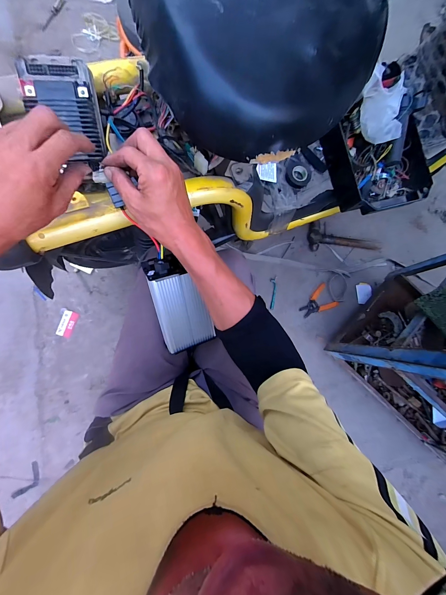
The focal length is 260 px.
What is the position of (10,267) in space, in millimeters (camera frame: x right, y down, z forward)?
(-304, -43, 368)

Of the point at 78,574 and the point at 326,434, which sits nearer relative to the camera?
the point at 78,574

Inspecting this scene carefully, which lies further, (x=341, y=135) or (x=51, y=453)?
(x=51, y=453)

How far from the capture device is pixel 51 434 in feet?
2.77

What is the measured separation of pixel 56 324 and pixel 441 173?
1582mm

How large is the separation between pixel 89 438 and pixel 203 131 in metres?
0.58

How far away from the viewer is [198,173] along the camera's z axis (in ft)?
1.39

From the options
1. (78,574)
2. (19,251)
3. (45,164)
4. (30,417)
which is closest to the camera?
(78,574)

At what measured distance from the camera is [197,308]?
45.0 centimetres

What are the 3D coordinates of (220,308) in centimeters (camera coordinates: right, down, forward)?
(-0.3, 1.6, 35.7)

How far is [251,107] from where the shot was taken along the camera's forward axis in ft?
0.90

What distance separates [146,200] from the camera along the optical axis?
30.5 centimetres

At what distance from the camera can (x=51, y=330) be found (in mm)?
878

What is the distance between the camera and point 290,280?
0.97 m

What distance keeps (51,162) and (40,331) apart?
0.81 metres

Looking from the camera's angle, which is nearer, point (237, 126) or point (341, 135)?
point (237, 126)

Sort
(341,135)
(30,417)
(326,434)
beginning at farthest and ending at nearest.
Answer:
(30,417) > (341,135) > (326,434)

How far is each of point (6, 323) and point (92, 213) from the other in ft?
2.43

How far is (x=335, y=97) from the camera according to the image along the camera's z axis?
0.31m

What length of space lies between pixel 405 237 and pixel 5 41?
68.24 inches

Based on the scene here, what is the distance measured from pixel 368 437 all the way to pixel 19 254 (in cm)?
122.2

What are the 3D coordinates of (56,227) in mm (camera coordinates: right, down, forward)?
(-233, -97, 359)

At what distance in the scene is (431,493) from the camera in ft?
3.18
